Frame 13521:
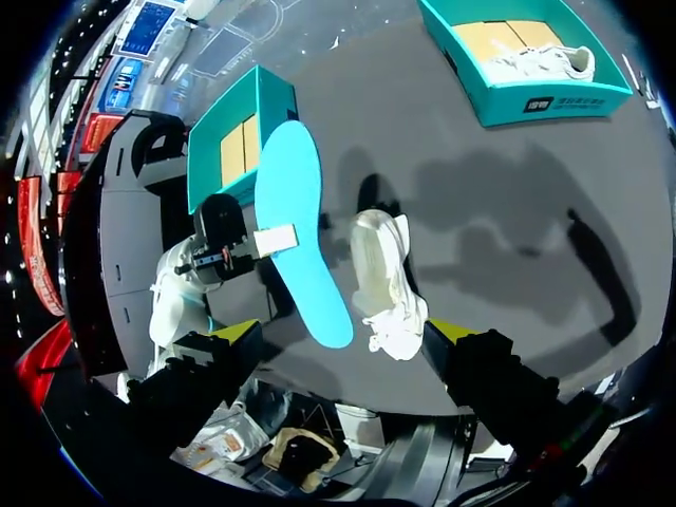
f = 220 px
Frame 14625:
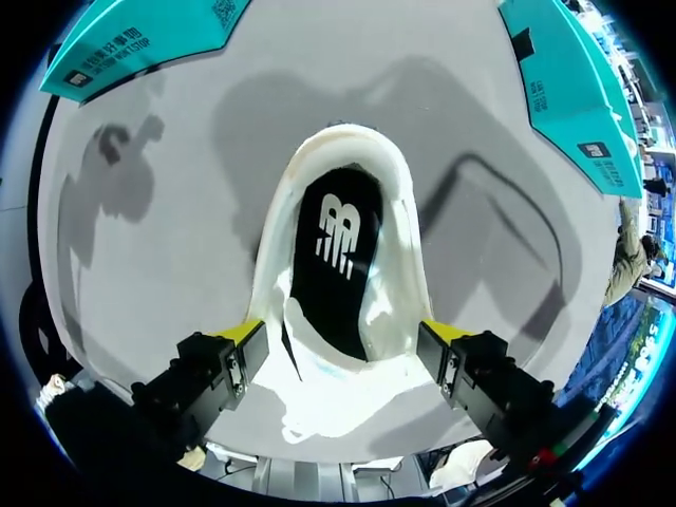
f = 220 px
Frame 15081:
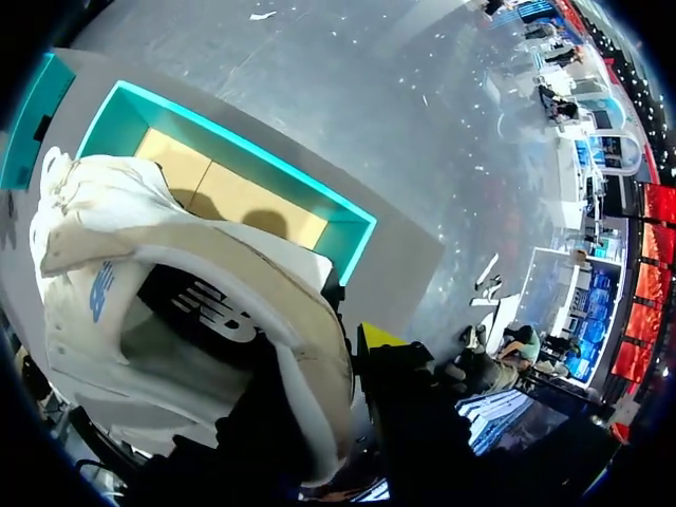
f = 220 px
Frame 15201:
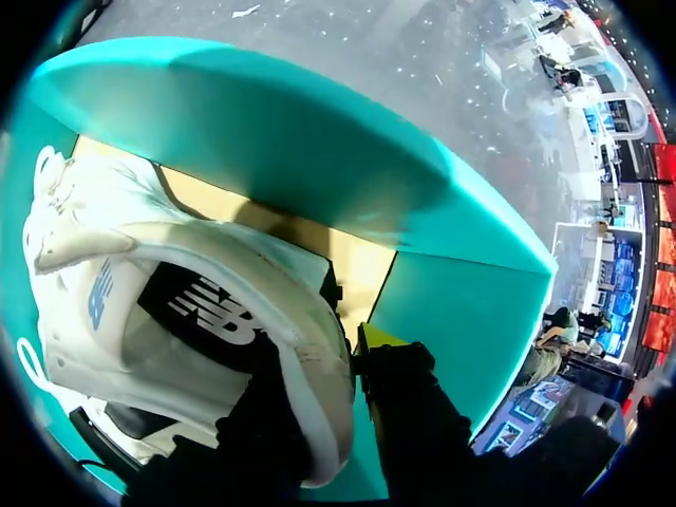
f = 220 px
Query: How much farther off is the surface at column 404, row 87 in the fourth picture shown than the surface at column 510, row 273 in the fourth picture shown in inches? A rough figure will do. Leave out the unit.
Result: 4
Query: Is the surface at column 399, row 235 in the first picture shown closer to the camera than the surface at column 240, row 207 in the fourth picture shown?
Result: no
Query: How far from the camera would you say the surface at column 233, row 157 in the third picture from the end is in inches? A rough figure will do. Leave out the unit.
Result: 7
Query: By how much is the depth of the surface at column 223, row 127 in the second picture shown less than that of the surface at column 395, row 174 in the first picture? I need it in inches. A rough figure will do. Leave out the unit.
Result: 9
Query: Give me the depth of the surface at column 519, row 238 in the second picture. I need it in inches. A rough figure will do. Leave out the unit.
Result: 9
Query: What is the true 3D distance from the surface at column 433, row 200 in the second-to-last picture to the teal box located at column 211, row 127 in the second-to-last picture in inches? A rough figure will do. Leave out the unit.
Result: 64
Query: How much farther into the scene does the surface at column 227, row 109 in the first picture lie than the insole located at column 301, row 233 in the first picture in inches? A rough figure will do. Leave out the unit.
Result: 12
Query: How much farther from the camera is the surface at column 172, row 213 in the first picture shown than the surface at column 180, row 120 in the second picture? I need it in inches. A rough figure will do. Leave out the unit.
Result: 74
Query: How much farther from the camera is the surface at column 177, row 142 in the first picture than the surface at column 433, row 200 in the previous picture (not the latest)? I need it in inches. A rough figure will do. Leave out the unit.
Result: 22
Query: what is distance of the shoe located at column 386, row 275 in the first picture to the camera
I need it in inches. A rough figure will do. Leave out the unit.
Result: 13
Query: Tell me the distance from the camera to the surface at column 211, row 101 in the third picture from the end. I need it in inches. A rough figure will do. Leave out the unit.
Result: 6
